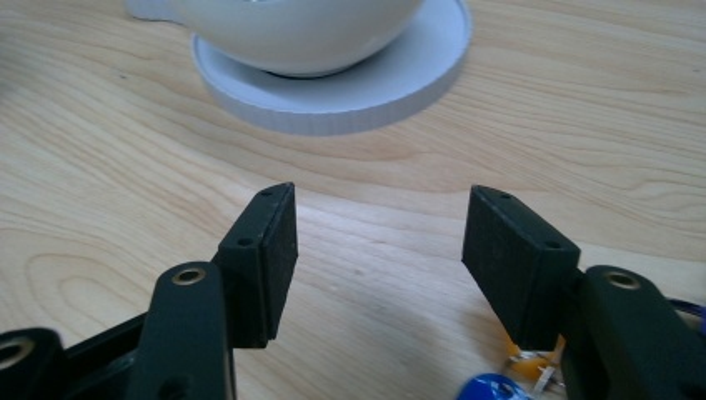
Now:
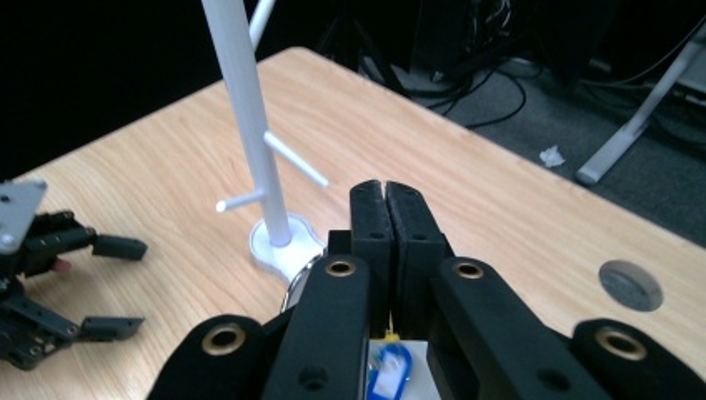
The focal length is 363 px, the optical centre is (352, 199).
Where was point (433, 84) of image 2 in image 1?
out of view
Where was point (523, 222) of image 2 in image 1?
out of view
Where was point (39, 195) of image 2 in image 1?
out of view
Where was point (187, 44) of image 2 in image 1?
out of view
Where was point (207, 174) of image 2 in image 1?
out of view
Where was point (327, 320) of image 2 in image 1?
on the gripper
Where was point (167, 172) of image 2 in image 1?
out of view
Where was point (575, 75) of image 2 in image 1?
out of view
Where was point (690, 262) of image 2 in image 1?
out of view
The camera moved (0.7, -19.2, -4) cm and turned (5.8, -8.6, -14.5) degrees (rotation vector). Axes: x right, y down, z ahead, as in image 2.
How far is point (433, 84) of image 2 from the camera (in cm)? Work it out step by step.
Same point in image 1: out of view, so can't triangulate
Estimated depth ≈ 163.4 cm
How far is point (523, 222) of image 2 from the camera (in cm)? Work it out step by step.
Same point in image 1: out of view, so can't triangulate
Estimated depth ≈ 35.6 cm
